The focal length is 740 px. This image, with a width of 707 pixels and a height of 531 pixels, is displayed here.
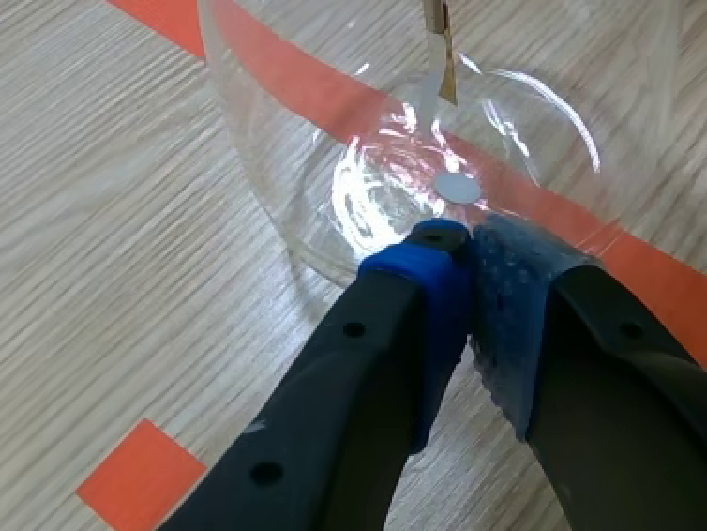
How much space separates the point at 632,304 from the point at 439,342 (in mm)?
31

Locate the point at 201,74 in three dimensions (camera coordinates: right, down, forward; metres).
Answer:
(-0.046, -0.058, 0.225)

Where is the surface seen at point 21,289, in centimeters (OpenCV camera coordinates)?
(-8.3, 0.6, 19.3)

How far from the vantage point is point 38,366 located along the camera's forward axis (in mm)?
180

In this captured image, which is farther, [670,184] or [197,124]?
[197,124]

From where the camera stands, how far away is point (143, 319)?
181 mm

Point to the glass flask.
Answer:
(436,74)

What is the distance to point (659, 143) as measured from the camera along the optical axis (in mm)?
180

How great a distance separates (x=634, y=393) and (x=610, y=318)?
12 mm

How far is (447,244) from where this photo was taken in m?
0.114

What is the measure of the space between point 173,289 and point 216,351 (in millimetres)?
22

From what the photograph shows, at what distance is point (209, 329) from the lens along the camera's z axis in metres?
0.176

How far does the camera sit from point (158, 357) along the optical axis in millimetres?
175

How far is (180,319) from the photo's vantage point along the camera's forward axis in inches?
7.05

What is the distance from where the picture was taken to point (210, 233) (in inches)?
7.54

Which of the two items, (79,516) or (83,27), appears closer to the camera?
(79,516)

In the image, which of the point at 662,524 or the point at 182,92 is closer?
the point at 662,524

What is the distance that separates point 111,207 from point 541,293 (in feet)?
0.454
